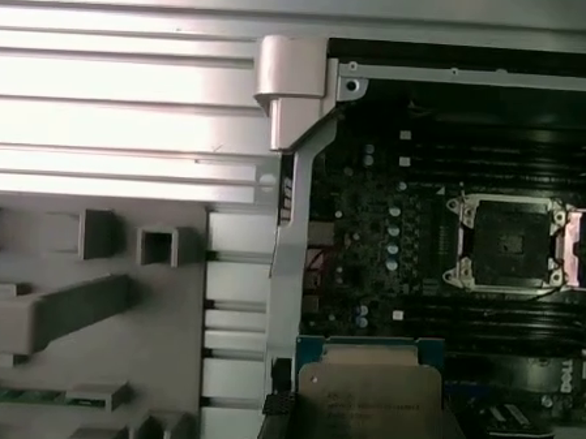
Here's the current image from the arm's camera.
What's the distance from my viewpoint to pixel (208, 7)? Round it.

~43 cm.

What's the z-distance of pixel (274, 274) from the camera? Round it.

~25 cm.

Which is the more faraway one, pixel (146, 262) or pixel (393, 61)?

Pixel (146, 262).

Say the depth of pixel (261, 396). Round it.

~43 cm.

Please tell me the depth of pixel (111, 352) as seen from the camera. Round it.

~43 cm.

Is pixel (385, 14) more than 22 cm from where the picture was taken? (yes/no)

Yes.

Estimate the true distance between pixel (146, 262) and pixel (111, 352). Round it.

~9 cm.

